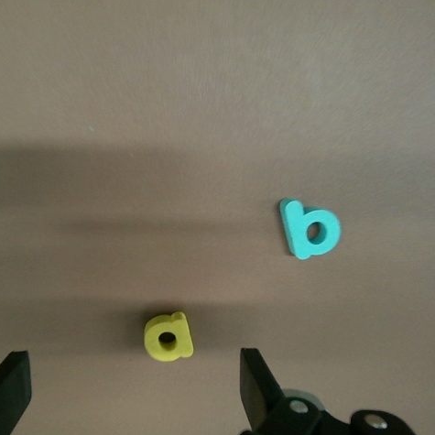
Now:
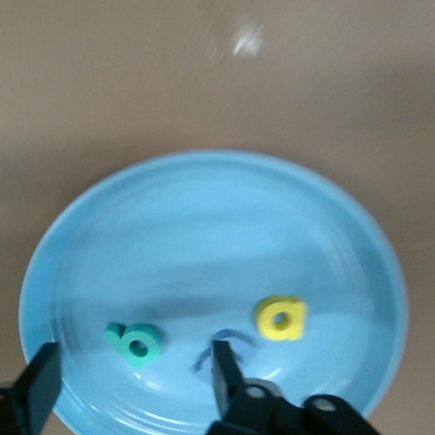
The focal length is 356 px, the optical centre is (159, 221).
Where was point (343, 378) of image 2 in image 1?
out of view
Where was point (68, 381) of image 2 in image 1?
out of view
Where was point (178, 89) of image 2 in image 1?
out of view
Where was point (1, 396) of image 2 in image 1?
on the gripper
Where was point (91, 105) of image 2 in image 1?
out of view
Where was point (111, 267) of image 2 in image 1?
out of view
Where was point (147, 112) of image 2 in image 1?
out of view
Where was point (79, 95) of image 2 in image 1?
out of view
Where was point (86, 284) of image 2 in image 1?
out of view
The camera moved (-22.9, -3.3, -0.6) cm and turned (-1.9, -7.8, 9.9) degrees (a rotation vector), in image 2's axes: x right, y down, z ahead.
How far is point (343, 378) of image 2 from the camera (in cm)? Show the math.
Same point in image 1: out of view, so can't triangulate
Estimated depth ≈ 20.0 cm
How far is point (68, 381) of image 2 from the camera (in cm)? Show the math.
Same point in image 1: out of view, so can't triangulate
Estimated depth ≈ 20.5 cm
